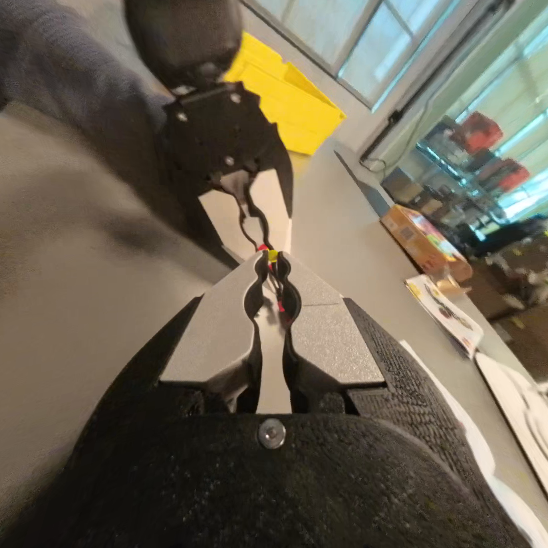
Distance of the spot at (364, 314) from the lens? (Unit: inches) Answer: It's about 3.4 inches away.
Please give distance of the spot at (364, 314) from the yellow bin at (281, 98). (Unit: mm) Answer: approx 404 millimeters
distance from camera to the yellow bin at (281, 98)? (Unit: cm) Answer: About 36.3 centimeters from the camera.
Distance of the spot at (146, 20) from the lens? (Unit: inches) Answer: Roughly 3.2 inches.
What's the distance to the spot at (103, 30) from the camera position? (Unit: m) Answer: About 0.354 meters.
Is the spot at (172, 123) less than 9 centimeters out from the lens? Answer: no
